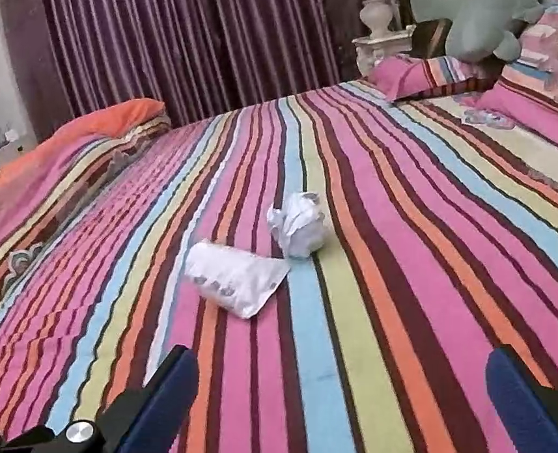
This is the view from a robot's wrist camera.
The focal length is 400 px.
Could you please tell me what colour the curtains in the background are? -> Dark purple
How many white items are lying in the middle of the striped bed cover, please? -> Two
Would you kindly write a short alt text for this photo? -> A gripper's view of a bed with a colourful striped cover and some white items lying on it.
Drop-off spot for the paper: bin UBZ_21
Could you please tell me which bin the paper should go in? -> The paper should go in bin UBZ_21.
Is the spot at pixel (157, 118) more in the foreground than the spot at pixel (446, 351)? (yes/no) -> No.
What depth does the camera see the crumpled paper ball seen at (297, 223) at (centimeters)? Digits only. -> 43.3
